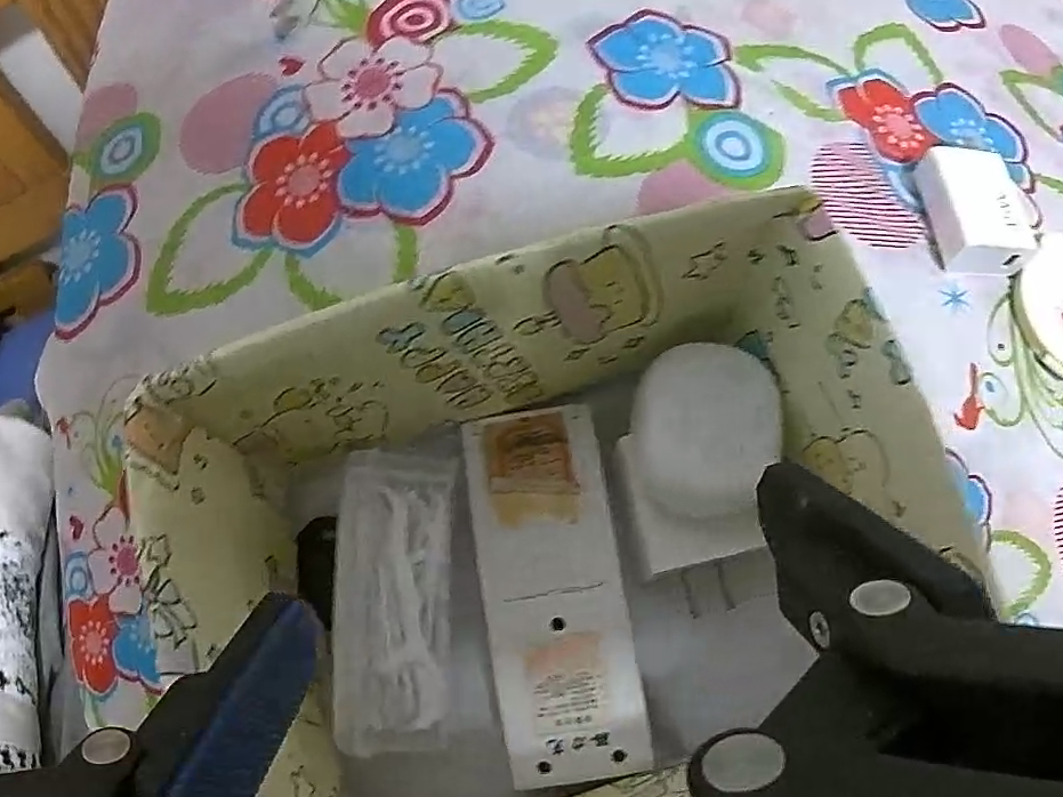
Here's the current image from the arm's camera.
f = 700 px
How much is the width of the orange label near (533, 463)? Roughly is fine.
I'd estimate 3 centimetres.

Seen from the camera, which is farther off, the orange label near (533, 463) or the yellow-green cartoon-print fabric box near (562, 299)?
The orange label is the farther one.

how far is it the orange label near (533, 463) to the yellow-green cartoon-print fabric box near (562, 299)
Roughly is fine.
About 6 centimetres.

